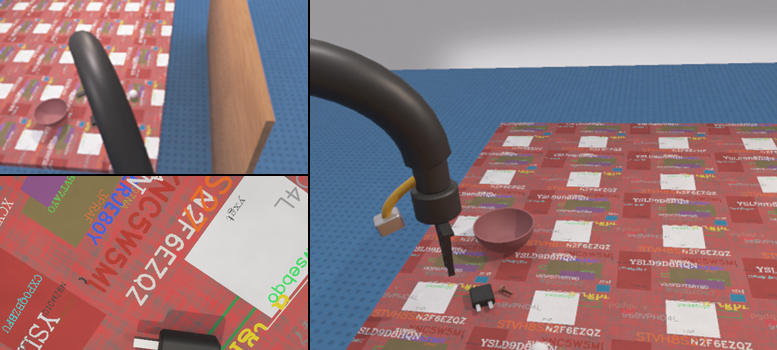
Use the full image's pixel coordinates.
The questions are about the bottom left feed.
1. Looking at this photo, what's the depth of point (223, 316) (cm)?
~22.7 cm.
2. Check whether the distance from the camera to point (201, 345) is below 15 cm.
No.
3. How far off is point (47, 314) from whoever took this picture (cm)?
~22.4 cm.
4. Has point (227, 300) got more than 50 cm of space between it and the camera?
No.
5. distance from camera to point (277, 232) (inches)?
~8.4 in.
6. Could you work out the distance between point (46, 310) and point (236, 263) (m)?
~0.139 m.
